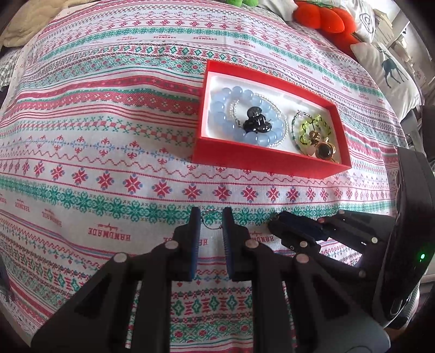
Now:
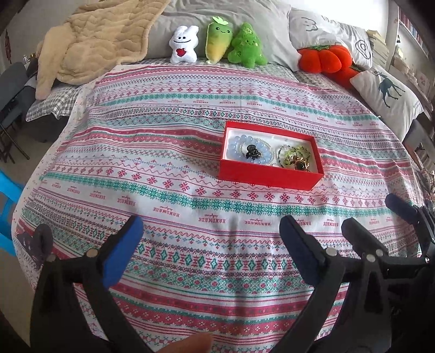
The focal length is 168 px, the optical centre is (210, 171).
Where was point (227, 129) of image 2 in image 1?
[209, 75]
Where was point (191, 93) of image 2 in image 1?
[153, 26]
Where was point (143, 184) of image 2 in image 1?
[67, 186]
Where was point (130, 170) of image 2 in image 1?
[49, 161]
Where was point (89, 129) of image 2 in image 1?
[16, 99]
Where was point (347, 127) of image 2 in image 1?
[353, 96]
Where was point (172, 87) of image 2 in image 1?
[126, 21]
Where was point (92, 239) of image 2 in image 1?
[33, 274]
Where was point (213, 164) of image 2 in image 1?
[181, 134]
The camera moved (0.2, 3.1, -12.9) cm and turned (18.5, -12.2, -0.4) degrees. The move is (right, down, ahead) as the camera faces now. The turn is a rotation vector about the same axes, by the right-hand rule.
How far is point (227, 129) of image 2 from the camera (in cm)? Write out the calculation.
Match in image 1: (209, 75)
Lens distortion: too large to triangulate
Depth ≈ 29.7 cm
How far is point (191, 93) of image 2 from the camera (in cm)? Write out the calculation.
Match in image 1: (153, 26)
Lens distortion: too large to triangulate
Depth ≈ 42.5 cm
